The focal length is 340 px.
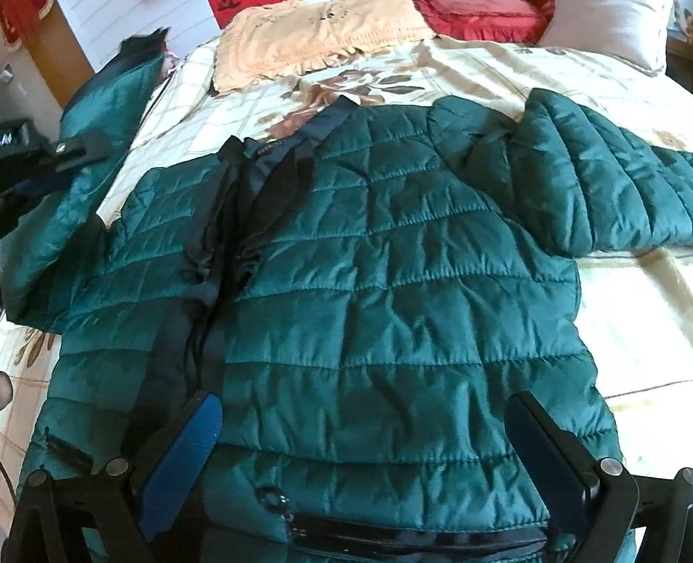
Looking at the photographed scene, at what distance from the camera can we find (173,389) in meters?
0.175

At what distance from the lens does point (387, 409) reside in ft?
0.448

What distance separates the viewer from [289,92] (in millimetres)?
510

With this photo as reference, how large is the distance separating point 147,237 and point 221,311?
0.167m

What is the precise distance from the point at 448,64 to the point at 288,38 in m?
0.588

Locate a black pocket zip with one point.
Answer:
[410, 539]

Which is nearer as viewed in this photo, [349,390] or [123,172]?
[349,390]

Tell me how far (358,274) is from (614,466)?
16.2 cm

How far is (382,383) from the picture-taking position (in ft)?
0.478

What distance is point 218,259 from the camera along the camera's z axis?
22.7 cm

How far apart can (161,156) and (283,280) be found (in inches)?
20.45

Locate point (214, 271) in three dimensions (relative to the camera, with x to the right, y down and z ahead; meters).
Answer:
(-0.092, -0.008, 0.220)

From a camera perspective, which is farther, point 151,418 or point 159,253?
point 159,253

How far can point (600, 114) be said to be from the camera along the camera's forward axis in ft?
0.653

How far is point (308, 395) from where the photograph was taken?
151 millimetres

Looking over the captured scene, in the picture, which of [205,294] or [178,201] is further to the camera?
[178,201]

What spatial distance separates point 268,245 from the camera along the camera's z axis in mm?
233

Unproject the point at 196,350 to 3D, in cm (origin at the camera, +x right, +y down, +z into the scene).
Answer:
(-9.2, 4.1, 18.8)
